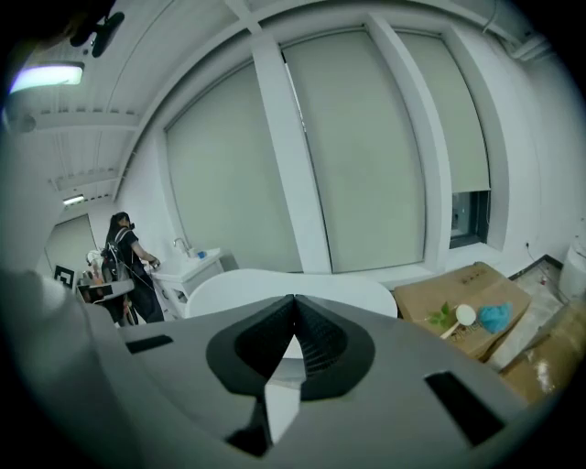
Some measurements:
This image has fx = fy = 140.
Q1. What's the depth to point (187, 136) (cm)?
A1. Around 120.9 cm

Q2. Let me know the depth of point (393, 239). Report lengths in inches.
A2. Around 39.2 in

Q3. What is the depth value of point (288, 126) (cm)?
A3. Around 85.7 cm

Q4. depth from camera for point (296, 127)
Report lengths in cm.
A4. Around 84.9 cm

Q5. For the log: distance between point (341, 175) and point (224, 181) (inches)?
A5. Around 42.6 in

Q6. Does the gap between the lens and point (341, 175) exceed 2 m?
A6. No

